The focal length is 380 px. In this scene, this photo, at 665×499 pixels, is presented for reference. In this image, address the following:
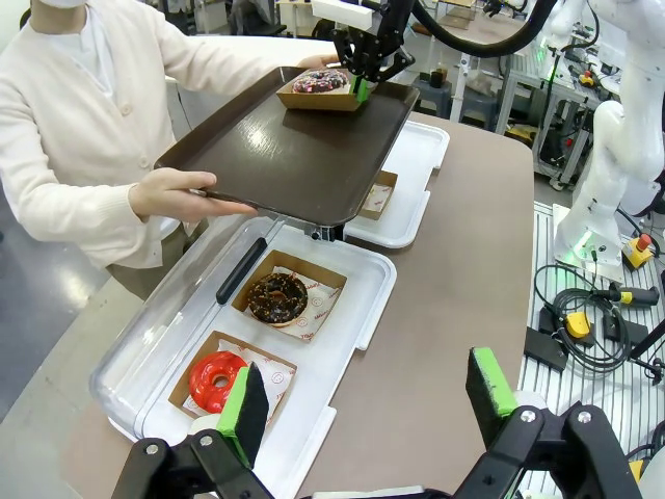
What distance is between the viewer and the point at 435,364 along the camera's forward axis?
0.540 metres

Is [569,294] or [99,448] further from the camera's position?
[569,294]

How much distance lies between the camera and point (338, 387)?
1.692 feet

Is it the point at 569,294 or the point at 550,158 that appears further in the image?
the point at 550,158

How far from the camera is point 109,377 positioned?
18.66 inches

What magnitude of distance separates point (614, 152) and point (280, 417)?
2.840ft

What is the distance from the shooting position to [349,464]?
1.453 feet

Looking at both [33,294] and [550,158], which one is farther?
[550,158]

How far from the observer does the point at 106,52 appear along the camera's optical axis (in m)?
0.489

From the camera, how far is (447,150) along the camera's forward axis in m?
0.912

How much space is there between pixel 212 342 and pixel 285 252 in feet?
0.703

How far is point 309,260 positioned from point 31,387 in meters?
1.600

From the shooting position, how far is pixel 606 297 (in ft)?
2.437

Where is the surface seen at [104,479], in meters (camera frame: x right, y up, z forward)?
(-0.325, -0.323, 0.401)

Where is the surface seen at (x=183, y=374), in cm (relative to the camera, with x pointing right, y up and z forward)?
(-20.9, -17.1, 48.8)

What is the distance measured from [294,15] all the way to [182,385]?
179.77 inches

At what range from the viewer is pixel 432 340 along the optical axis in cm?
56.7

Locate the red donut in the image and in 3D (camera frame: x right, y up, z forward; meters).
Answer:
[216, 379], at (-0.159, -0.174, 0.488)

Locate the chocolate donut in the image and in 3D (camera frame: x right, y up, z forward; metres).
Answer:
(277, 297), at (-0.082, -0.067, 0.580)
